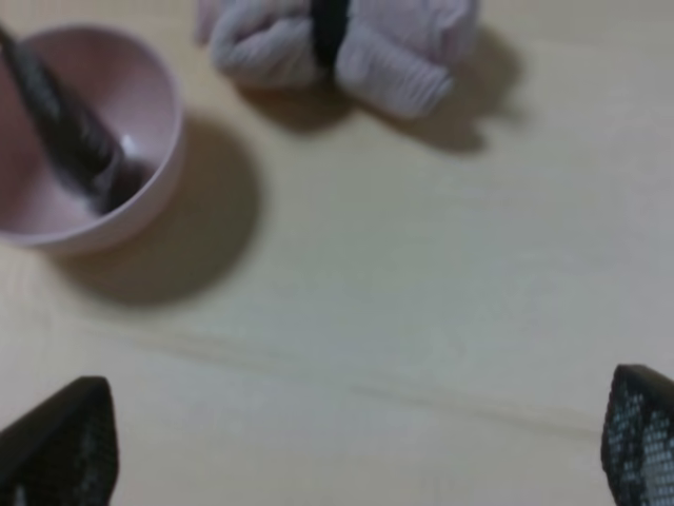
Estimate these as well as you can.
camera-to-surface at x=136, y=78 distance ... 43.0 centimeters
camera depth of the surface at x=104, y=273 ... 42.1 centimeters
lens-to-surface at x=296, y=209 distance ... 42.9 centimeters
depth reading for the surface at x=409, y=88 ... 39.7 centimeters
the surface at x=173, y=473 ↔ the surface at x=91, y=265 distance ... 14.7 centimeters
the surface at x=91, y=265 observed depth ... 42.4 centimeters
